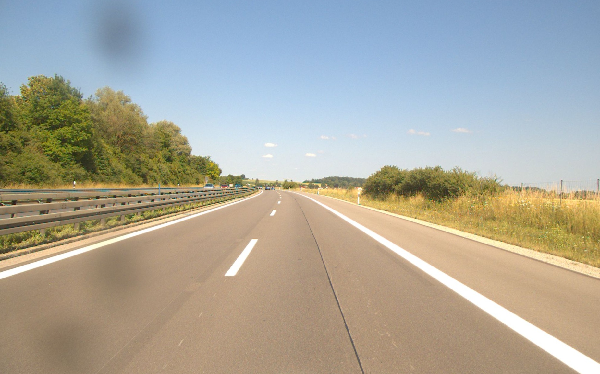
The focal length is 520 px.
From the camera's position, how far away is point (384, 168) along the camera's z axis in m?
54.2

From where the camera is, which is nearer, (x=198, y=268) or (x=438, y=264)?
(x=198, y=268)

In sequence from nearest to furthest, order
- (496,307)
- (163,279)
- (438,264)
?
(496,307), (163,279), (438,264)

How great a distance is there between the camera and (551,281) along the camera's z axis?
869cm

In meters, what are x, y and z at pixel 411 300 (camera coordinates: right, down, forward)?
(1.52, 1.48, 7.12)

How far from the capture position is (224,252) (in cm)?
1178

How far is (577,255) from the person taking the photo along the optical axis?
12.3 m

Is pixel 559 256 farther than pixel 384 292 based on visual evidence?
Yes

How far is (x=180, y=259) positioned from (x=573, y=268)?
780 cm

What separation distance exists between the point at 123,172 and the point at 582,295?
77502mm

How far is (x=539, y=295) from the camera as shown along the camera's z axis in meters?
7.39

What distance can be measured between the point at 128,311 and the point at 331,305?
97.0 inches

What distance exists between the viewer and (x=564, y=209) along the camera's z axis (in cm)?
1778

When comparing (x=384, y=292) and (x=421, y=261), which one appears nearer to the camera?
(x=384, y=292)

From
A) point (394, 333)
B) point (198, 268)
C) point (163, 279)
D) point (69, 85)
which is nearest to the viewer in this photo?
point (394, 333)

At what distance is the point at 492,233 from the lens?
56.6 ft

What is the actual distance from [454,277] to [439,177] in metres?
27.5

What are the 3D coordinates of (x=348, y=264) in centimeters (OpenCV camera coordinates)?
(95, 144, 1021)

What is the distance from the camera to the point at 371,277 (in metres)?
8.81

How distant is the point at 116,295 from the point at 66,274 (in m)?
1.99

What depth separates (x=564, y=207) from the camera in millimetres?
17853

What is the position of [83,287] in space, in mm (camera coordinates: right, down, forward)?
(-3160, 1405, 7715)

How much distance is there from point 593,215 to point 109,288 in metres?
14.1
